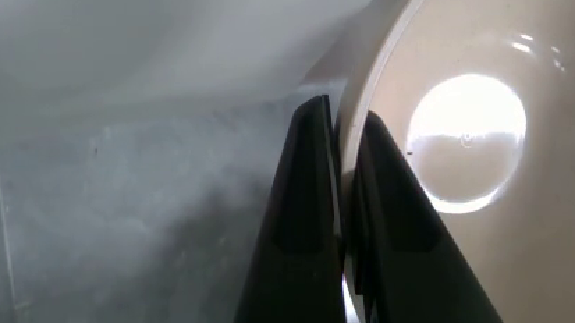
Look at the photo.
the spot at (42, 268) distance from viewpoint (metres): 0.69
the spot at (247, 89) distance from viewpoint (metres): 0.62
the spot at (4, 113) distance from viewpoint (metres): 0.49
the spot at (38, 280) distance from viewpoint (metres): 0.69
